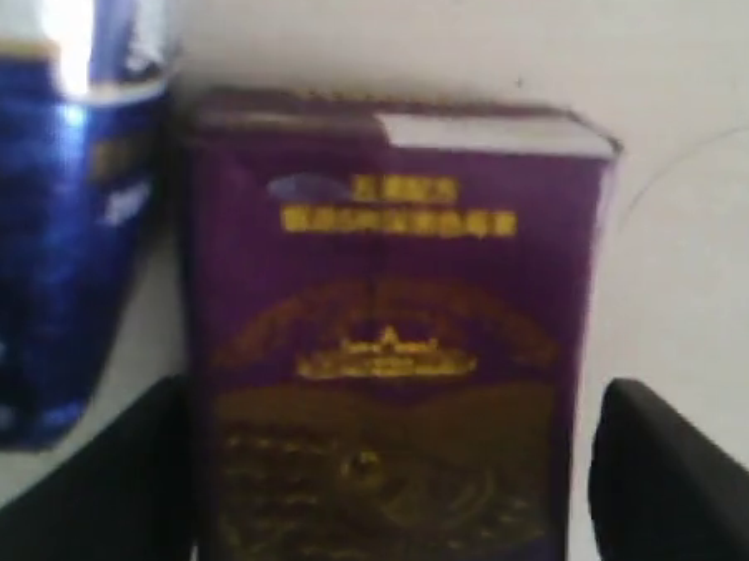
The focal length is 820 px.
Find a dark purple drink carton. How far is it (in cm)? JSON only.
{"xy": [397, 238], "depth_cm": 8.5}
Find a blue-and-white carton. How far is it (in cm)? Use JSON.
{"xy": [15, 188], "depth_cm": 6.7}
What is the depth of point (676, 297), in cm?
13.5
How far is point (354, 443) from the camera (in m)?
0.092
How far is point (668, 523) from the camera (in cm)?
9.1
